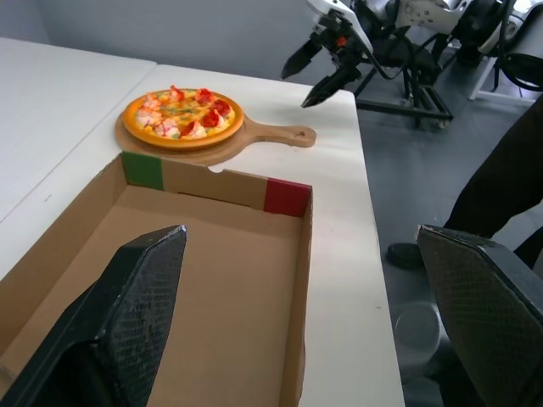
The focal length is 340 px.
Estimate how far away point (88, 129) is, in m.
0.45
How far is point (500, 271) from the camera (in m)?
0.07
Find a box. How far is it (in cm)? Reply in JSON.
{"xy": [234, 349], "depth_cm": 25.6}
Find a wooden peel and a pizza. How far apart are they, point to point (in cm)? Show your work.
Wooden peel: pixel (299, 136), depth ~ 48.2 cm
Pizza: pixel (174, 114), depth ~ 44.8 cm
Offset in the image plane ~ 17.2 cm
Depth offset = 48.2 - 44.8 = 3.4 cm
Straight-line distance = sqrt(offset in the image plane**2 + depth offset**2) = sqrt(17.2**2 + 3.4**2) = 17.5 cm
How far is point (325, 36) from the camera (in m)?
0.43
